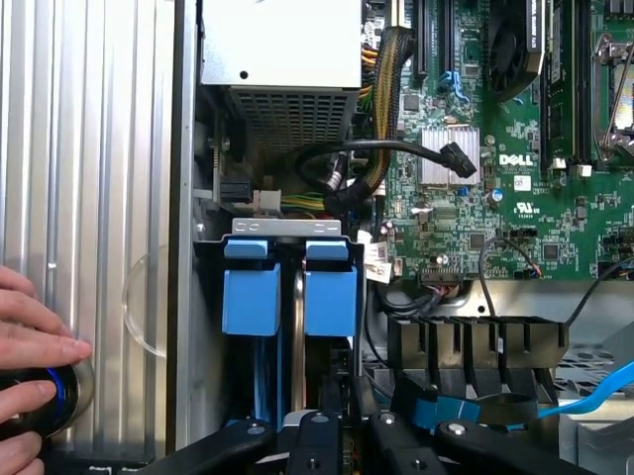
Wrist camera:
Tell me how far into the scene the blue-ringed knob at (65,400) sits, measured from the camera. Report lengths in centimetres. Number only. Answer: 28.8
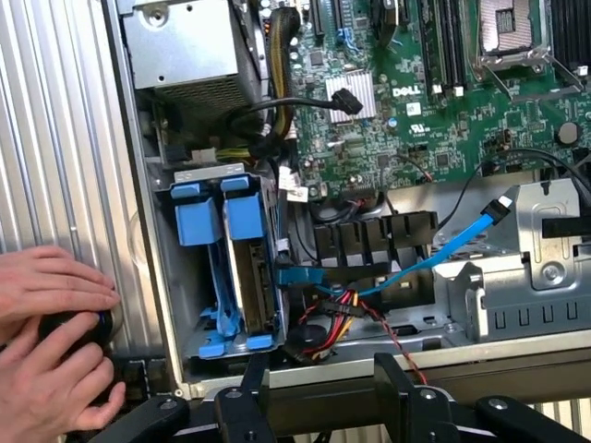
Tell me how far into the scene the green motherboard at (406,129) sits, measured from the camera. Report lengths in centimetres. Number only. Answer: 36.0
